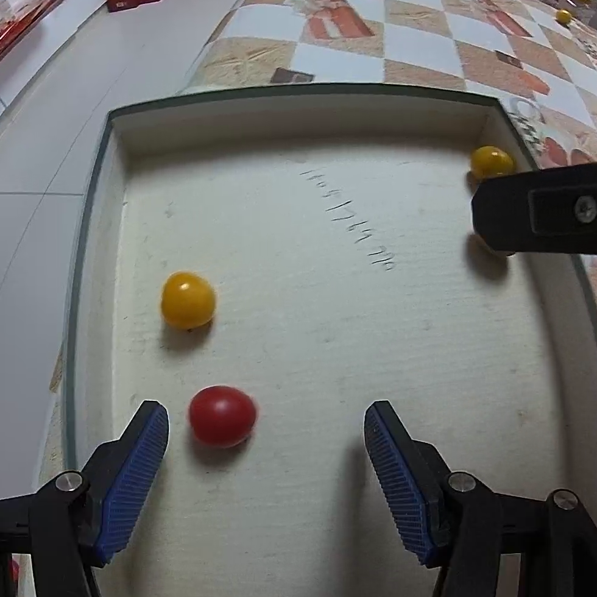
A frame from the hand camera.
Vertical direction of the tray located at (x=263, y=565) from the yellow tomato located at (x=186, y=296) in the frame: down
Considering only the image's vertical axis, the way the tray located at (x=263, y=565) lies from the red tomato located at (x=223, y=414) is down.
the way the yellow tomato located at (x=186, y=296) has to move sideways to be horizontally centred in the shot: right.
